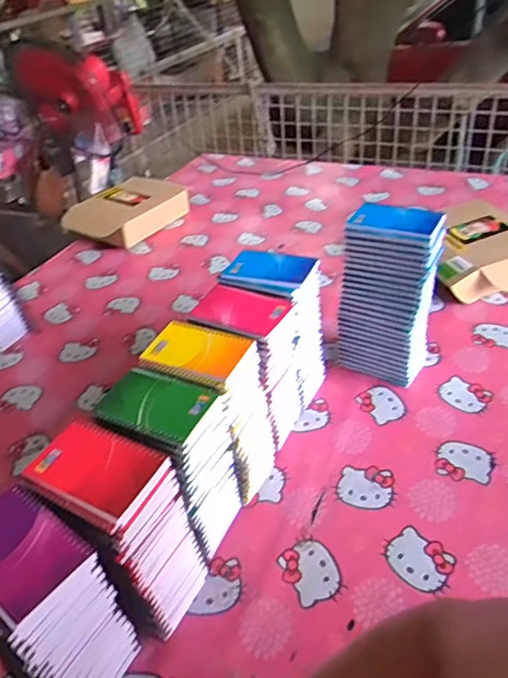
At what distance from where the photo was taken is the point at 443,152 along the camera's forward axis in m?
1.859

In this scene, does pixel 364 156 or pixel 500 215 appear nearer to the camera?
pixel 500 215

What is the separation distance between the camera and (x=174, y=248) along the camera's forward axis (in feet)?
4.909

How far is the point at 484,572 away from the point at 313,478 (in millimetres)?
264

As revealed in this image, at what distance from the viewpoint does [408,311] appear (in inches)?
35.19

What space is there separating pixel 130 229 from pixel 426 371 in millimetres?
933

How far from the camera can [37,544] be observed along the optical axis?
492mm

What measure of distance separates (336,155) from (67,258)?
107.2cm

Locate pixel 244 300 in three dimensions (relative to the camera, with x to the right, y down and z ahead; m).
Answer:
(-0.014, -0.057, 0.779)

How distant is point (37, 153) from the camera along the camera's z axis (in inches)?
97.56

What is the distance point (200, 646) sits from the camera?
648mm

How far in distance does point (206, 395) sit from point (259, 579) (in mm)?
275

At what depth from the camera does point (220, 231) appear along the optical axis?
5.088 ft

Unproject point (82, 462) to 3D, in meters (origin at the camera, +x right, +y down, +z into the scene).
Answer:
(-0.180, 0.129, 0.557)

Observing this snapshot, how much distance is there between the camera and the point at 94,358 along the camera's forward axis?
1.127 meters

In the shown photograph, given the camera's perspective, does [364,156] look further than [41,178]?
No

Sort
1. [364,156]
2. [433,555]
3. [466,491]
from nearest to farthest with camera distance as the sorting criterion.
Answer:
1. [433,555]
2. [466,491]
3. [364,156]

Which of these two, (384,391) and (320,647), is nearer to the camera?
(320,647)

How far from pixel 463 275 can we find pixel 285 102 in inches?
43.07

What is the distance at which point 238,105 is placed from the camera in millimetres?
1967

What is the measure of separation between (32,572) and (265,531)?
14.60 inches

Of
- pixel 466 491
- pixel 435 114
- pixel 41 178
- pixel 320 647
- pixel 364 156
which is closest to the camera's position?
pixel 320 647

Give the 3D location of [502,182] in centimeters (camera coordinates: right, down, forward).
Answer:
(83.2, -52.5, 177.5)
